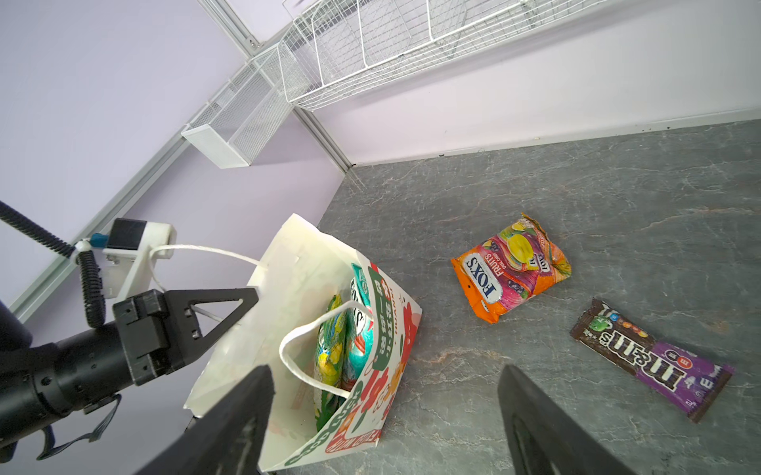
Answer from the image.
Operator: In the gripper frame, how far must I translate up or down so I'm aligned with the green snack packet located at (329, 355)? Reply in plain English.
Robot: The up/down move of the end effector in its own frame that lines it up with the green snack packet located at (329, 355) is 190 millimetres down.
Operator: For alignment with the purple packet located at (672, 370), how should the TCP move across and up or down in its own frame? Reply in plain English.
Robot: In the tool frame, pointing the fingers straight at the purple packet located at (672, 370) calls for a shift of 304 millimetres right and 164 millimetres down.
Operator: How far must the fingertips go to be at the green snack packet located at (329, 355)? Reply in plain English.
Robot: I'd put it at 260 millimetres.
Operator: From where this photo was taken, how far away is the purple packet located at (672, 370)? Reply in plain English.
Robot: Around 280 millimetres.
